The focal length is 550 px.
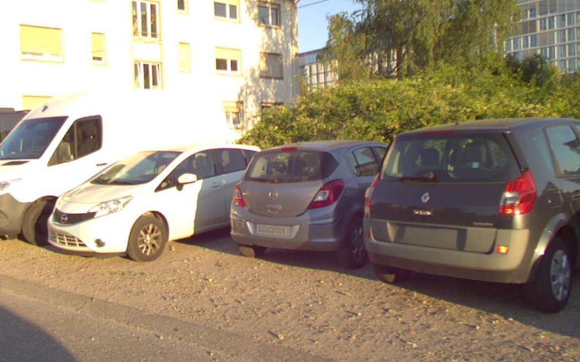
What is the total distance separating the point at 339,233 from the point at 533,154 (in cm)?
218

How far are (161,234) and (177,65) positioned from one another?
65.3 ft

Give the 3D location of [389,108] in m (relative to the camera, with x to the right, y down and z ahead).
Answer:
(2.00, -1.44, 11.32)

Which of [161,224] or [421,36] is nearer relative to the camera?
[161,224]

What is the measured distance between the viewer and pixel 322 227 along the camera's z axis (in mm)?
6190

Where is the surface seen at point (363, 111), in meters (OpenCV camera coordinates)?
(1.66, -1.53, 12.64)

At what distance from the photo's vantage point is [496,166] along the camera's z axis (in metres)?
4.79

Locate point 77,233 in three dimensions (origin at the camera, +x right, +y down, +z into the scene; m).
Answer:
(-2.71, 0.65, 6.77)

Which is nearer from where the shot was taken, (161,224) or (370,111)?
(161,224)

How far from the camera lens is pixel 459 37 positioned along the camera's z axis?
71.4 ft

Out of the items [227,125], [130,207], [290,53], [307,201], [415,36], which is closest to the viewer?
[307,201]

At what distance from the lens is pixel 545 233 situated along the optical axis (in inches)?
182

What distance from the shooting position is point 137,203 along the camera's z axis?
23.1 ft

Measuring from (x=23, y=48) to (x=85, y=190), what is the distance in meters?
16.2

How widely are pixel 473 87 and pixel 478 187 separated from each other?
1021 centimetres

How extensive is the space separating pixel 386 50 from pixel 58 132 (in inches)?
690

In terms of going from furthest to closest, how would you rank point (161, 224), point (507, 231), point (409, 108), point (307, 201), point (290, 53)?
1. point (290, 53)
2. point (409, 108)
3. point (161, 224)
4. point (307, 201)
5. point (507, 231)

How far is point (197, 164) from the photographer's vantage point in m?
8.62

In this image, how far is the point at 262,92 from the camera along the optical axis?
1183 inches

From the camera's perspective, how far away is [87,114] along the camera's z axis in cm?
916

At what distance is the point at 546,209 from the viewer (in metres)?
4.63

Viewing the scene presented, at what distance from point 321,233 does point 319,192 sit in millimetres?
456

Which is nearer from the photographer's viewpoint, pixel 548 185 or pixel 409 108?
pixel 548 185
